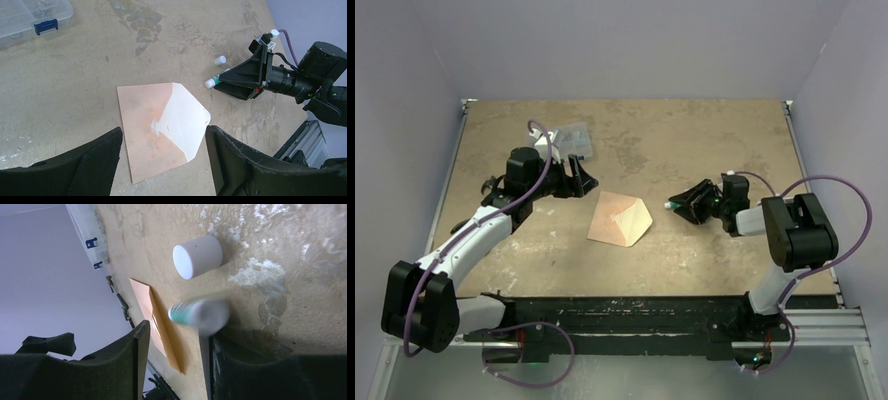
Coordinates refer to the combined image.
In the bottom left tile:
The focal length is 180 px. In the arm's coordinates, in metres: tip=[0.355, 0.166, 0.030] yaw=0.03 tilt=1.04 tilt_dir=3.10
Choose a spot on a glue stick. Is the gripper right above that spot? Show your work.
Glue stick: at (200, 315)
Where the gripper would land: (199, 323)
Gap right in the image ~ 0.025 m
Gap up in the image ~ 0.047 m
Image right, in the arm's axes = (cos(yaw), sin(yaw)) = (cos(0.03), sin(0.03)) = (1.000, 0.030)
Image up, in the arm's axes = (-sin(yaw), cos(yaw)) = (-0.030, 1.000)
Move = gap right * image right + gap up * image up = 0.025 * (1.000, 0.030) + 0.047 * (-0.030, 1.000) = (0.024, 0.048) m
Goal = tip + move = (0.355, 0.166) + (0.024, 0.048) = (0.379, 0.214) m
Length of the move = sqrt(0.024**2 + 0.048**2) = 0.054 m
Lined up (within 0.02 m)? 0.054 >= 0.02, so no
